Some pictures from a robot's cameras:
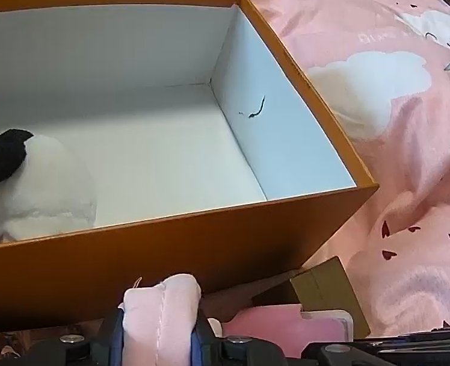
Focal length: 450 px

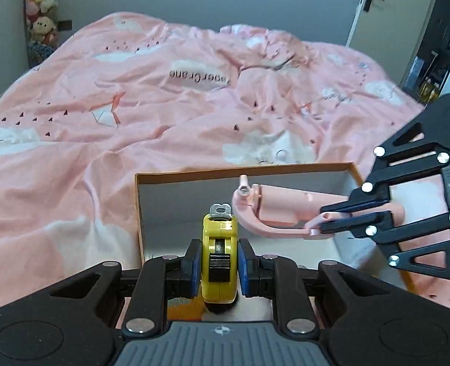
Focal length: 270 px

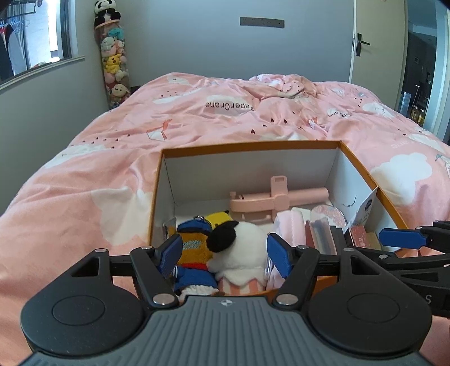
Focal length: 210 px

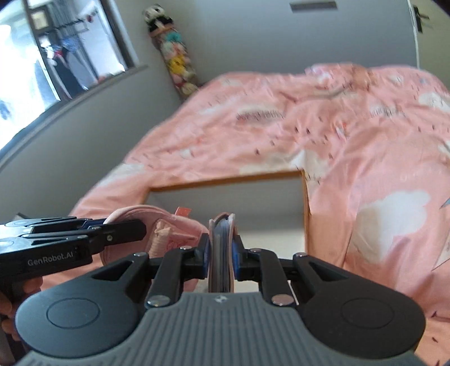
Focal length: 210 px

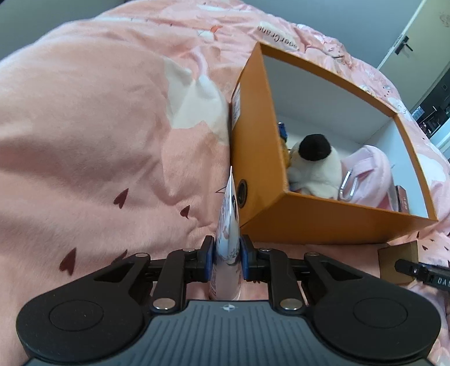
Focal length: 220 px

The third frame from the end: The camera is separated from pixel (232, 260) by 8.3in.
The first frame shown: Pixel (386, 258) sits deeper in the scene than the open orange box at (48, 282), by 4.5in.
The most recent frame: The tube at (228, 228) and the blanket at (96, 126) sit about 4.1in from each other.
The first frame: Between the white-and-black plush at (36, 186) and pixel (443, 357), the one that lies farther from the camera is the white-and-black plush at (36, 186).
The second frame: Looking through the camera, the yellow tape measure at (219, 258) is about 5.5in away.
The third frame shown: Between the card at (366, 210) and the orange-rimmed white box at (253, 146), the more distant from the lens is the orange-rimmed white box.
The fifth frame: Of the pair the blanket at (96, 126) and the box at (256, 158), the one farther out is the box.
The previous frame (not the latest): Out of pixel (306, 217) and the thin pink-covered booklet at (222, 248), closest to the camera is the thin pink-covered booklet at (222, 248).
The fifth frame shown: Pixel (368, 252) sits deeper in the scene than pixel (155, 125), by 3.4in.
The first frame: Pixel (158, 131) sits 15.7in from the camera.
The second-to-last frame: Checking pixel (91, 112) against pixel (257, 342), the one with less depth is pixel (257, 342).
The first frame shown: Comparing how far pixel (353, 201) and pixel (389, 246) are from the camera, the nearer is pixel (353, 201).
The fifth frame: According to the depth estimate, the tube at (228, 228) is 4.6in from the camera.
